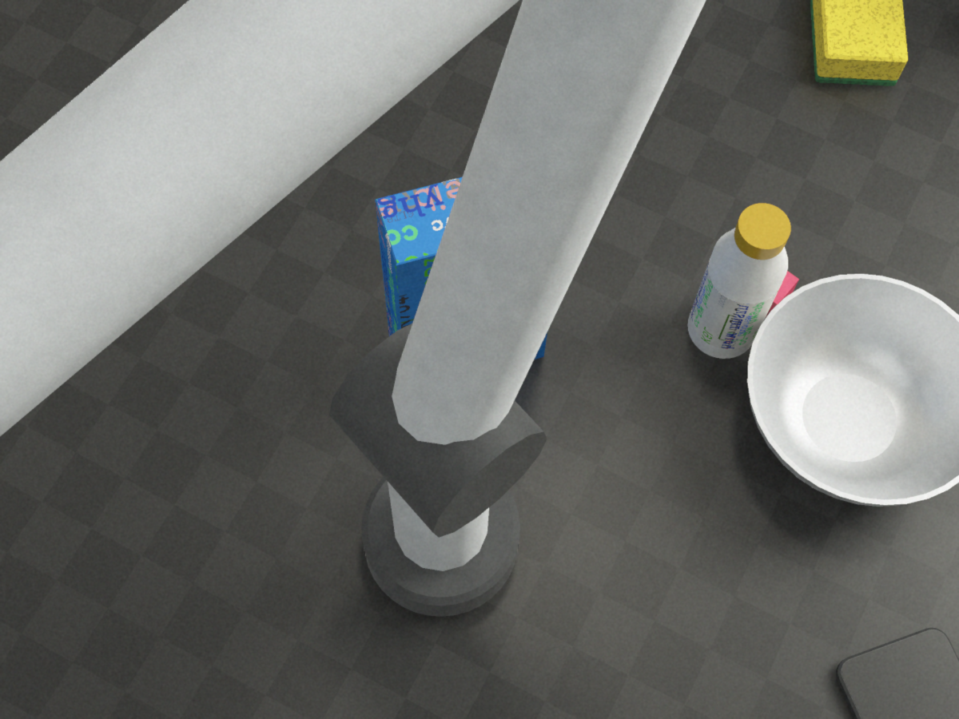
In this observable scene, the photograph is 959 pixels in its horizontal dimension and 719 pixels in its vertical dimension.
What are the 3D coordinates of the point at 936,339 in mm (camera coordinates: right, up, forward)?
(289, 12, 872)

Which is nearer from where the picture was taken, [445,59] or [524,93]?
[445,59]

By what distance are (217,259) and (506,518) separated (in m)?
0.272

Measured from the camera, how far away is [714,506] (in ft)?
2.827

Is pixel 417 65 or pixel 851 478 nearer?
pixel 417 65

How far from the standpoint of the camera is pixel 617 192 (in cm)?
95.2

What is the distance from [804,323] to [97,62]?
0.528 metres

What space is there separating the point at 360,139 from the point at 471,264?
45.4 centimetres

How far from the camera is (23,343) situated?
0.355m

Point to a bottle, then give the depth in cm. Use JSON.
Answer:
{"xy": [741, 282], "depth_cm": 81.1}

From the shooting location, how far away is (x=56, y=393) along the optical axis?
2.902ft

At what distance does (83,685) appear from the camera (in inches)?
31.91

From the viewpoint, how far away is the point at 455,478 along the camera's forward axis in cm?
62.5

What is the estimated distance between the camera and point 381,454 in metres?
0.646

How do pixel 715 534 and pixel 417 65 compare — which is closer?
pixel 417 65

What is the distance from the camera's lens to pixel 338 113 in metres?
0.356

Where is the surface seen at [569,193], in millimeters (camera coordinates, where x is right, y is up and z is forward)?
(32, 59, 490)

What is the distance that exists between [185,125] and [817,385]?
0.624 metres
